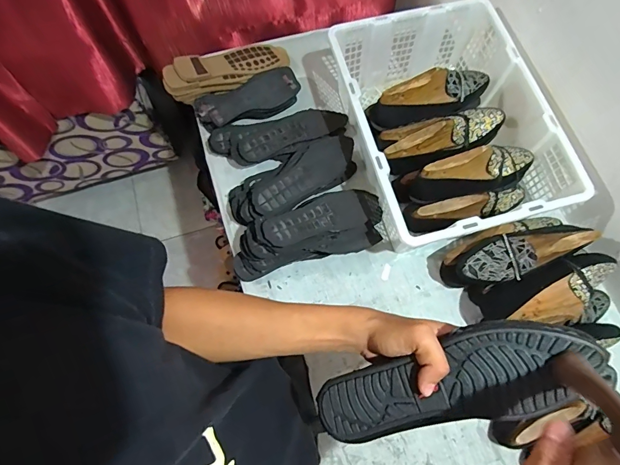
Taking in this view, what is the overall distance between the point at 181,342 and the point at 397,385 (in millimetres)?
213

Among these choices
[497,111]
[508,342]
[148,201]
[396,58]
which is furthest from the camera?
[148,201]

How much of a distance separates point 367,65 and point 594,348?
72.7cm

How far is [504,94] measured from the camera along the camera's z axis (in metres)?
0.741

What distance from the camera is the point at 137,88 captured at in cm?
111.9

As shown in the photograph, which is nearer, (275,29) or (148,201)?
(275,29)

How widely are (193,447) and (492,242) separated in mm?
562

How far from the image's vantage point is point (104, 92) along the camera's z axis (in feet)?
3.194

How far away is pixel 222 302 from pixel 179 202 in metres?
1.232

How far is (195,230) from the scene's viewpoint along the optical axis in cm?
154.1

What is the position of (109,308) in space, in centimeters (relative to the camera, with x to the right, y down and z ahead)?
(-13.5, 5.1, 25.7)

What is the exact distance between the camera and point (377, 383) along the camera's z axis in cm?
34.7

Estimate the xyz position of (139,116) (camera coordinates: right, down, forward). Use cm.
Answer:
(-51.8, -35.2, 115.6)

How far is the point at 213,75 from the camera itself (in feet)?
2.714

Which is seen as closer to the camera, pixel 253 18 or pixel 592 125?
pixel 592 125

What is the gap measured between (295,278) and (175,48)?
737 millimetres

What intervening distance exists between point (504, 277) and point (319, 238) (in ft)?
1.061

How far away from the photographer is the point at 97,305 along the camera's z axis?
0.808ft

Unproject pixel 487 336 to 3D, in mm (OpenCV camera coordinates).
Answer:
(155, 91, 322)

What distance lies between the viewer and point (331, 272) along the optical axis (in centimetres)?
73.5

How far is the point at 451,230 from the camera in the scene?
60.3cm

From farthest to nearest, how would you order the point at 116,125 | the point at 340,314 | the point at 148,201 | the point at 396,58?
the point at 148,201 > the point at 116,125 > the point at 396,58 > the point at 340,314

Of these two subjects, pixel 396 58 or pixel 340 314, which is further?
pixel 396 58
